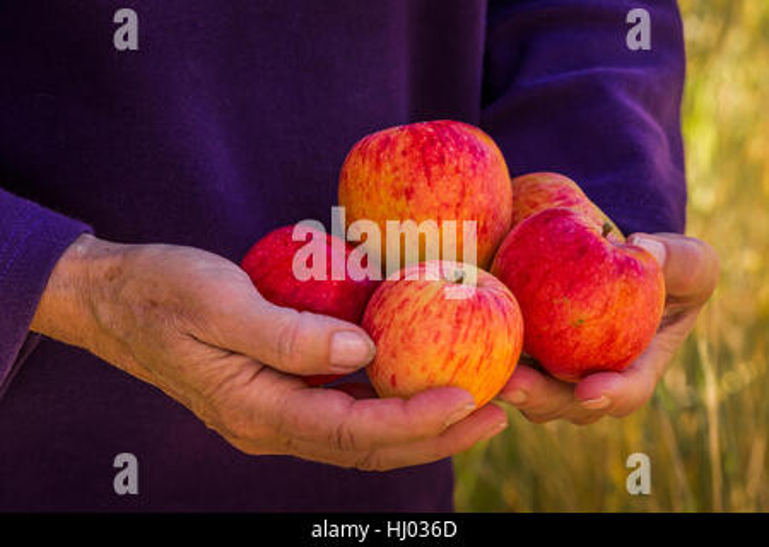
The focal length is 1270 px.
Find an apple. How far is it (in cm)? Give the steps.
Location: (580, 293)
Endpoints: (522, 223), (634, 358)
Span in the image = sqrt((634 - 522)^2 + (358 - 223)^2) = 175 px
True span: about 7.0 cm
Distance from the camera = focal length * true span / span in the image = 1270 * 7.0 / 175 = 50.8 cm
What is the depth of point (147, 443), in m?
0.594
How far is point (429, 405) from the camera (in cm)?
46.5
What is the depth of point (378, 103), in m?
0.588
